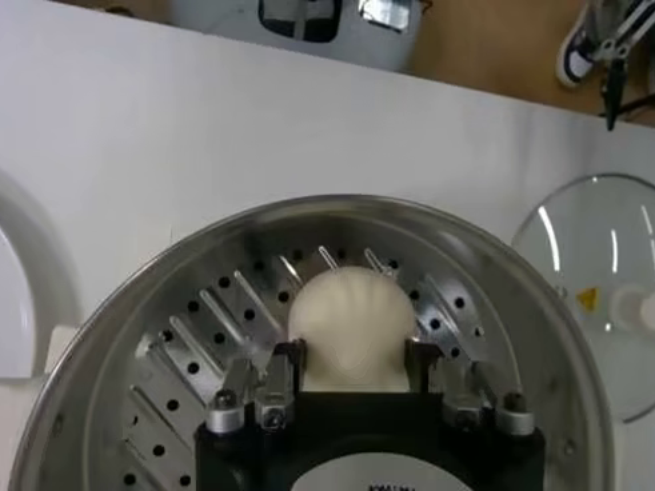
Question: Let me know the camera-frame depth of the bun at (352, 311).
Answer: The bun at (352, 311) sits about 0.240 meters away.

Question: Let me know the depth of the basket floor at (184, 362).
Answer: The basket floor at (184, 362) sits about 0.262 meters away.

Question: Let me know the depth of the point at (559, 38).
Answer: The point at (559, 38) sits about 1.317 meters away.

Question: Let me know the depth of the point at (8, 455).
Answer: The point at (8, 455) sits about 0.203 meters away.

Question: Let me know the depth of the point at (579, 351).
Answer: The point at (579, 351) sits about 0.237 meters away.

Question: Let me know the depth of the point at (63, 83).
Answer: The point at (63, 83) sits about 0.381 meters away.

